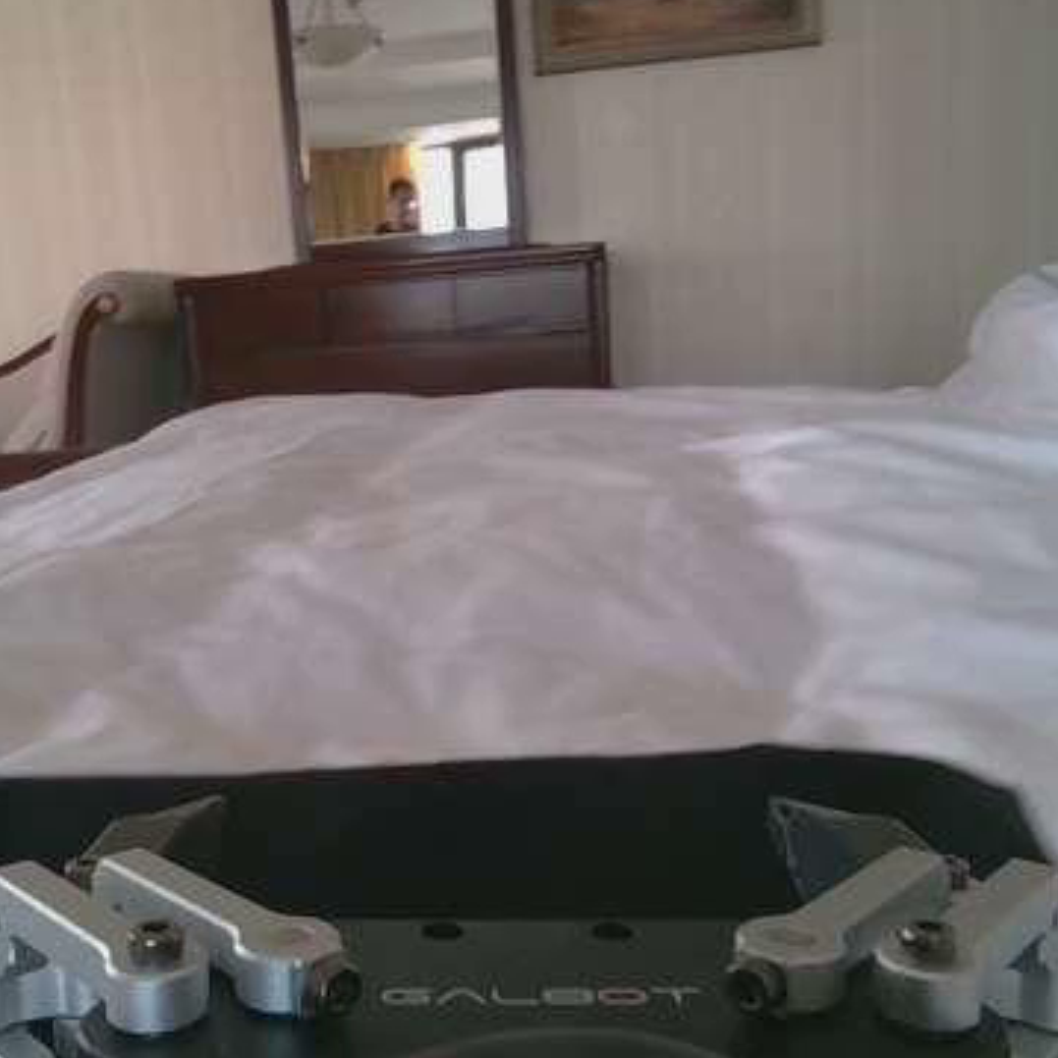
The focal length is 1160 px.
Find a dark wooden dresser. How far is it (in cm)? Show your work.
Location: (493, 319)
Endpoints: (186, 338), (607, 312)
Size in pixels = sqrt((607 - 186)^2 + (338 - 312)^2) = 422 px
True size: about 114.4 cm
Depth = focal length * true size / size in pixels = 1160 * 114.4 / 422 = 314.5 cm
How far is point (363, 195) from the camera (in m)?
3.444
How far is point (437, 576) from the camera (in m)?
0.569
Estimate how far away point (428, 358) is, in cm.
309.0
